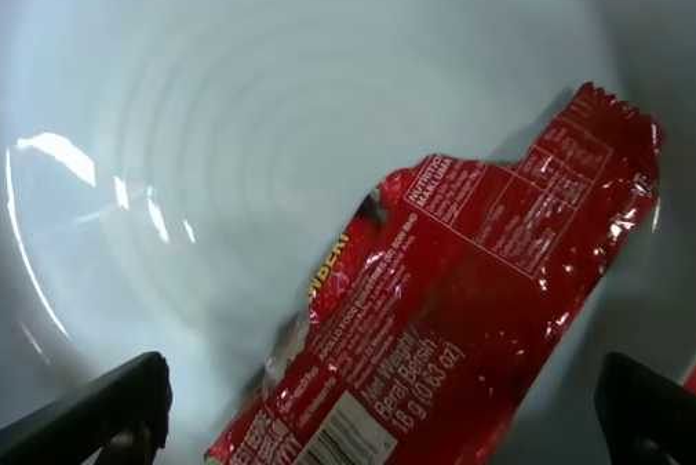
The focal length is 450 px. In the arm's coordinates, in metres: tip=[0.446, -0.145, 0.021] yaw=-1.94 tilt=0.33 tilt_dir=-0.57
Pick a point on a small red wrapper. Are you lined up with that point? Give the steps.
Small red wrapper: pixel (481, 300)
Spot straight below the gripper: (381, 368)
Error right in the picture: about 0.022 m
Error up in the picture: about 0.015 m
Picture right, in the arm's axes = (cos(yaw), sin(yaw)) = (cos(-1.94), sin(-1.94)) = (-0.361, -0.933)
Picture up, in the arm's axes = (-sin(yaw), cos(yaw)) = (0.933, -0.361)
Move = error right * picture right + error up * picture up = 0.022 * (-0.361, -0.933) + 0.015 * (0.933, -0.361) = (0.006, -0.026) m
Goal = tip + move = (0.446, -0.145) + (0.006, -0.026) = (0.452, -0.171) m
Length of the move = sqrt(0.006^2 + (-0.026)^2) = 0.027 m
Lined up (within 0.02 m)? 0.027 >= 0.02, so no
